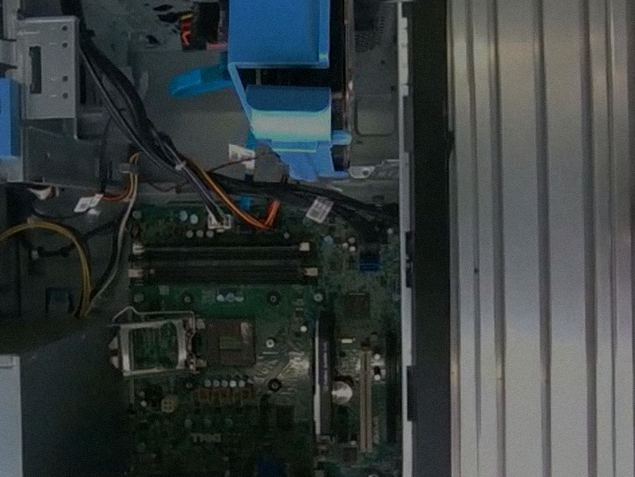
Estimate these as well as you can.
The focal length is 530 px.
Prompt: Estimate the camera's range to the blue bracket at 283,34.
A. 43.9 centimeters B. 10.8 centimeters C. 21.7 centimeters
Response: B

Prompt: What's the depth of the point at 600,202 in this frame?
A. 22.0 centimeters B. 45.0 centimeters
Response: B

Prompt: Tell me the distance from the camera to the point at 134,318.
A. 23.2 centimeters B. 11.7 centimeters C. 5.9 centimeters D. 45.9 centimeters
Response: D

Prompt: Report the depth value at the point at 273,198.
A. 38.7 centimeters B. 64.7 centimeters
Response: A

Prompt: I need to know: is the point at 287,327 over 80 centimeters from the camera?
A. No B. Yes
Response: A

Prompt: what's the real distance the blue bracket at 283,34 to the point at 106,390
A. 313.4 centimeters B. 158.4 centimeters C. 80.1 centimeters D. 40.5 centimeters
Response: D

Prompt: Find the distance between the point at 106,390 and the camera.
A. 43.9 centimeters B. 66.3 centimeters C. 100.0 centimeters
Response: A

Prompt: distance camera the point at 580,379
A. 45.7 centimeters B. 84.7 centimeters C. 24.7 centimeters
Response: A

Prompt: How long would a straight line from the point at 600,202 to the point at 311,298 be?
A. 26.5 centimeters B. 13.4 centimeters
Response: A

